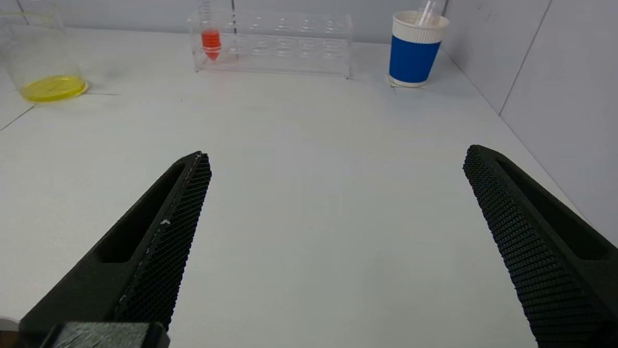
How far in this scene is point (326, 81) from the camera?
0.507 m

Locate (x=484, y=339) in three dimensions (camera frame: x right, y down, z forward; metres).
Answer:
(0.112, 0.106, 0.214)

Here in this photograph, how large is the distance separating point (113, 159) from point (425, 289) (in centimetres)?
31.2

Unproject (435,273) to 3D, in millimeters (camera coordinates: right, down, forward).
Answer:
(94, 74, 253)

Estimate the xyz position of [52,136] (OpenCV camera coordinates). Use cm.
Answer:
(-27.8, -4.1, 36.7)

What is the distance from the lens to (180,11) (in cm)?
63.8

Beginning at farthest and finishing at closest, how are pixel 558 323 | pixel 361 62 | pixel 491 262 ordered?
pixel 361 62 → pixel 491 262 → pixel 558 323

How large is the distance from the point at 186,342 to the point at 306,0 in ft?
1.968

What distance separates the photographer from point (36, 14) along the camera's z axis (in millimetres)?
373

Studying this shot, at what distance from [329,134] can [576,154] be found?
0.806 ft

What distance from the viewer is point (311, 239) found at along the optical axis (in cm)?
27.3

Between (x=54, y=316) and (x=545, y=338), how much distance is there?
107mm

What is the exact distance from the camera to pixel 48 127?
37.9 cm

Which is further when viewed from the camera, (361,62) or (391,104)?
(361,62)

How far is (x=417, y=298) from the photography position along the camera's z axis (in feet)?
0.773

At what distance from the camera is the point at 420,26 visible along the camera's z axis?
17.36 inches

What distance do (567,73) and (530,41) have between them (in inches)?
3.06

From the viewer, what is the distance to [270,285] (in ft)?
0.784

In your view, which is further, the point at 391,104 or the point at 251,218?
the point at 391,104

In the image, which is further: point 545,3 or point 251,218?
point 545,3

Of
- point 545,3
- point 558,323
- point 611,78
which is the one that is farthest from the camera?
point 545,3

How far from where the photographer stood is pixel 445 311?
0.229 meters

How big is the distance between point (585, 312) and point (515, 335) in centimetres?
18.4
